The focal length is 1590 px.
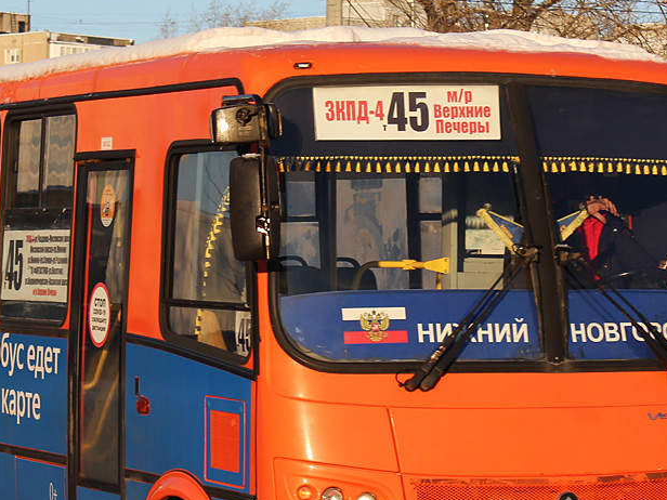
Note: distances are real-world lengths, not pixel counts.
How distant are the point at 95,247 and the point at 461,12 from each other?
1675 cm

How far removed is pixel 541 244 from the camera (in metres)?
6.71

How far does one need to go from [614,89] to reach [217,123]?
1.89 metres

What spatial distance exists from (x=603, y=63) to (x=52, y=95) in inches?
121

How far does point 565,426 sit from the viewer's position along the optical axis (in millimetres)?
6425

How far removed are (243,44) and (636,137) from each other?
1.82 meters

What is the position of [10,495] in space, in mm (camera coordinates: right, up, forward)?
(-1797, -1363, 8760)

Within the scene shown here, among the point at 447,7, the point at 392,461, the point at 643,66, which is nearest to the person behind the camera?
the point at 392,461

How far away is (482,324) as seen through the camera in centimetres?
648

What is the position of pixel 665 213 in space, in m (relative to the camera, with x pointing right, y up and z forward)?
(1.46, 0.16, 7.04)

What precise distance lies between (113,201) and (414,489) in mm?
2514

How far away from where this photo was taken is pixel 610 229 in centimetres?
686

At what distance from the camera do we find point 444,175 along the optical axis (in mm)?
6716

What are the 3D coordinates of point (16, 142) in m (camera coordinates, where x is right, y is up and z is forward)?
(-1.79, 0.61, 9.00)

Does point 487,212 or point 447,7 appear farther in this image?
point 447,7

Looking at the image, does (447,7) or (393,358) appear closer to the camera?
(393,358)

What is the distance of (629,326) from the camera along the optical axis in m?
6.70

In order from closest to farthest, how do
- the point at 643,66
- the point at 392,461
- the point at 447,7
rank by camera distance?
the point at 392,461, the point at 643,66, the point at 447,7

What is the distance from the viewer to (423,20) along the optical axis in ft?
81.7

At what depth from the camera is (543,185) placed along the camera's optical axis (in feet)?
22.3

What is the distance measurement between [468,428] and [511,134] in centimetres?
134

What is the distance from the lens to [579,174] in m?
6.90
